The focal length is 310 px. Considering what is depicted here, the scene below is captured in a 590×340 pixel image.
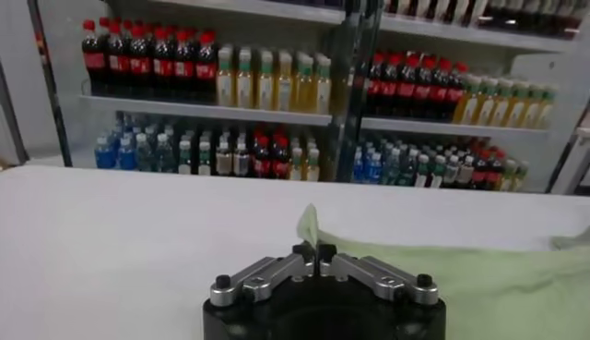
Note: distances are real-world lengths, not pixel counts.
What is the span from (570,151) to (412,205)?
120.3cm

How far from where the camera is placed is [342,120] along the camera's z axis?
107.8 cm

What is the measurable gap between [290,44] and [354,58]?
1.438 feet

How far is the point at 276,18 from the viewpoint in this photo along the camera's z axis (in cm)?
126.6

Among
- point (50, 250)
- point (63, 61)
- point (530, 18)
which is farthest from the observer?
point (530, 18)

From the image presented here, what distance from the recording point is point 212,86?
107.2 cm

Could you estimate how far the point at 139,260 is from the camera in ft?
0.948

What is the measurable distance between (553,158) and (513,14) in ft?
2.056

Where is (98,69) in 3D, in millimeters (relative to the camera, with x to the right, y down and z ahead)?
(-649, -345, 993)

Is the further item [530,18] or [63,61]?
[530,18]

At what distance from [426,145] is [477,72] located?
0.391 meters

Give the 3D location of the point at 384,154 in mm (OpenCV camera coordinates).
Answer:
(382, -86, 1295)

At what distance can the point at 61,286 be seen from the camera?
0.252 meters

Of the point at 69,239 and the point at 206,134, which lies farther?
the point at 206,134

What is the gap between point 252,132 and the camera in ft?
4.268

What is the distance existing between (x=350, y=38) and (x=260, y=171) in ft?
1.882

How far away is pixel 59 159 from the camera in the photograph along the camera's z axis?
164.3 centimetres

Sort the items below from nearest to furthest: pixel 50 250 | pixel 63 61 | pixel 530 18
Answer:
1. pixel 50 250
2. pixel 63 61
3. pixel 530 18

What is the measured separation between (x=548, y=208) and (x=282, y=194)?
433mm

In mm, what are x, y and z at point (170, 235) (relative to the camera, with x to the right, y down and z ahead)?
(-134, 64, 326)

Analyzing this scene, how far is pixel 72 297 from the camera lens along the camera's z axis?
0.245m

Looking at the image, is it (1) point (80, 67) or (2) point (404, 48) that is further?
(2) point (404, 48)

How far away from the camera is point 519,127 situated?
1.281m
